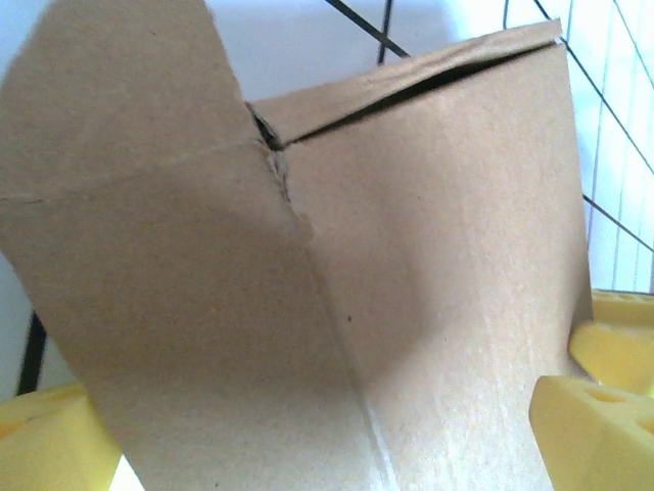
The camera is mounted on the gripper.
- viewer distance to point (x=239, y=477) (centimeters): 9
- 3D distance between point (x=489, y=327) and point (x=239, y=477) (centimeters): 9
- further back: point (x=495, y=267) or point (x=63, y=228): point (x=495, y=267)
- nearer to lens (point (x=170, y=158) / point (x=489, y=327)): point (x=170, y=158)
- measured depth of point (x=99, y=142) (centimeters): 7
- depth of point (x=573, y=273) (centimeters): 18
